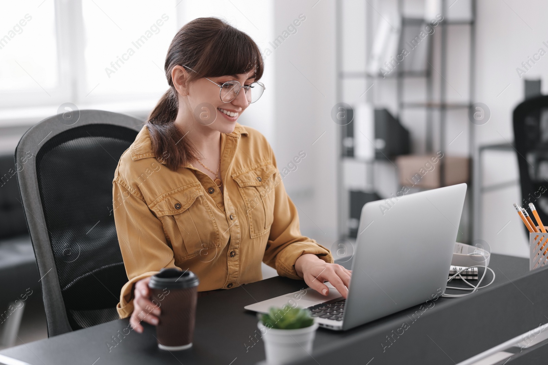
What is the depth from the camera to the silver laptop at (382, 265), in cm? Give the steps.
Edge pixels: (245, 307), (457, 232)
Actual size across the line of sight ≈ 37.3 cm
Apparent size = sqrt((457 - 245)^2 + (307 - 232)^2) = 225 px
Focal length ≈ 560 px
Distance = focal length * actual size / apparent size = 560 * 37.3 / 225 = 92.8 cm
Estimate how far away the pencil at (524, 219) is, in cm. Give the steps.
Edge pixels: (514, 202), (532, 232)
Actual size across the line of sight ≈ 7.4 cm
Apparent size = sqrt((532 - 514)^2 + (232 - 202)^2) = 35 px
Distance = focal length * actual size / apparent size = 560 * 7.4 / 35 = 118.4 cm
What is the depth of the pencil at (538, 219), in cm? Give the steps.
Edge pixels: (530, 202), (544, 232)
Actual size across the line of sight ≈ 7.1 cm
Apparent size = sqrt((544 - 530)^2 + (232 - 202)^2) = 33 px
Distance = focal length * actual size / apparent size = 560 * 7.1 / 33 = 120.5 cm
